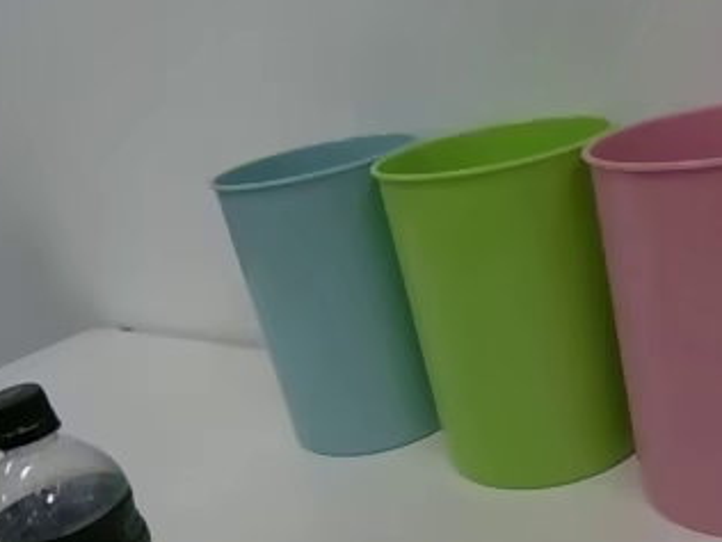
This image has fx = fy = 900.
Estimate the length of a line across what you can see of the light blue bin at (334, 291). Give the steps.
Physical size ≈ 26.9 cm
Opposite edges: (310, 148), (354, 456)
Apparent size = √((354 - 310)² + (456 - 148)²) = 311 px
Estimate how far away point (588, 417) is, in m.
0.605
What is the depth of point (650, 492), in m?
0.571
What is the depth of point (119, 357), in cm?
107.2
